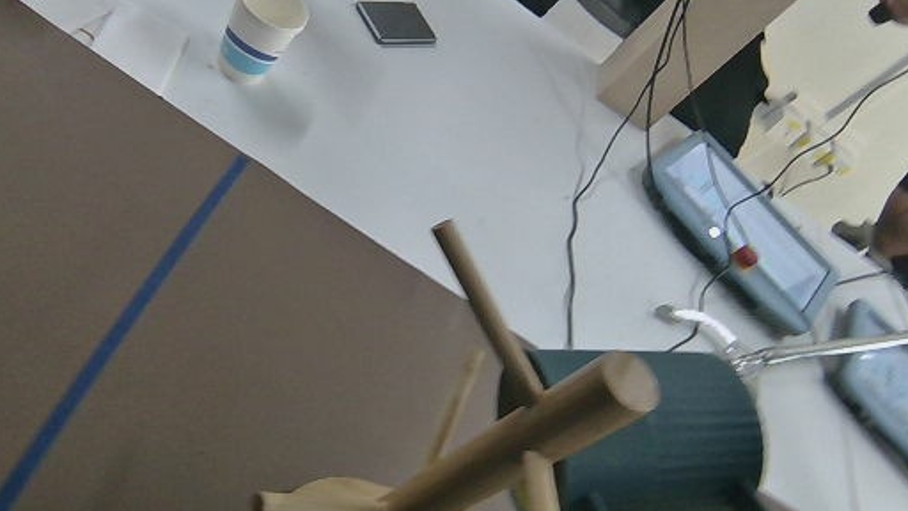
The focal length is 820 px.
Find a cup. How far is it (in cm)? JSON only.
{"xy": [268, 15], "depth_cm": 79.5}
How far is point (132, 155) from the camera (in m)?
0.594
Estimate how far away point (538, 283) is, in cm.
91.9
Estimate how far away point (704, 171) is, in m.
1.182
